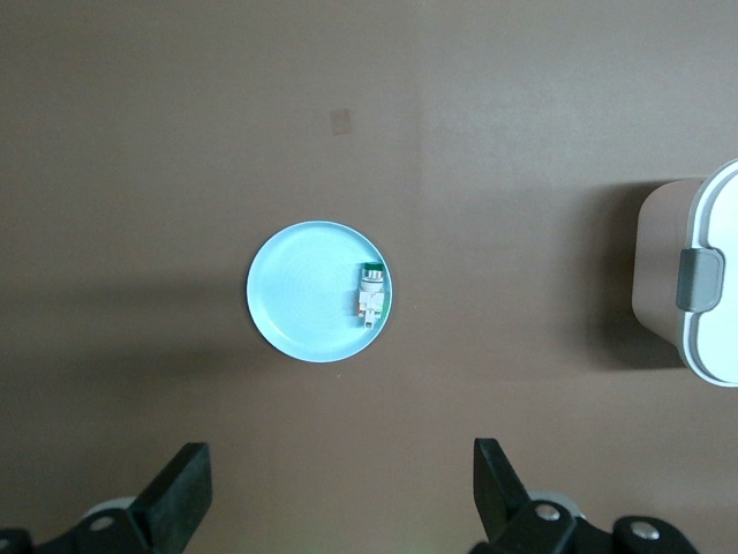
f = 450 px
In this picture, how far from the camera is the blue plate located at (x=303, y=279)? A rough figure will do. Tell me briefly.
The estimated depth of the blue plate located at (x=303, y=279) from the camera is 58cm.
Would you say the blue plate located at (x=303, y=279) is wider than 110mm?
Yes
